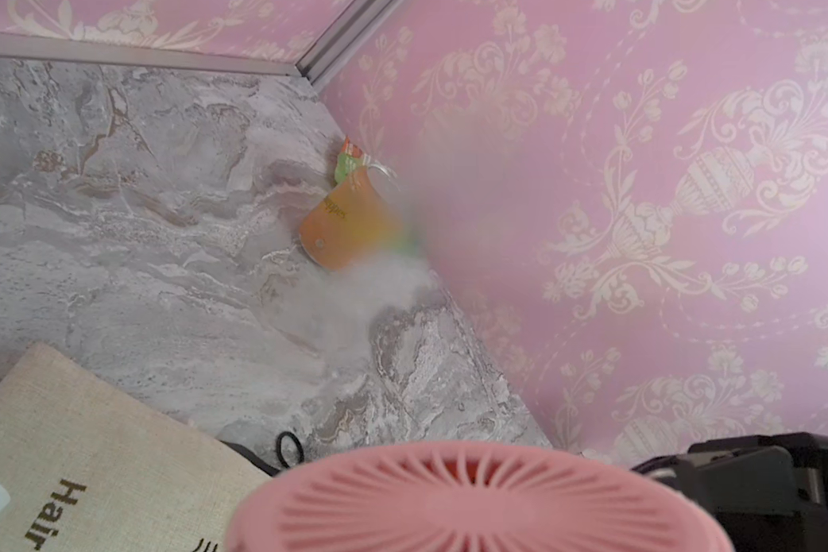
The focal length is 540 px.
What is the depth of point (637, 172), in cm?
75.8
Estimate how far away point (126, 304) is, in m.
0.404
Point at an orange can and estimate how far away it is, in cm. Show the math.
Location: (353, 225)
Edge pixels: (300, 242), (396, 195)
Span in pixels = √((396 − 300)² + (242 − 195)²) = 107 px
Physical span ≈ 11.9 cm
Depth = focal length × physical span / span in pixels = 540 × 11.9 / 107 = 60.1 cm
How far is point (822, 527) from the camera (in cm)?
18.6
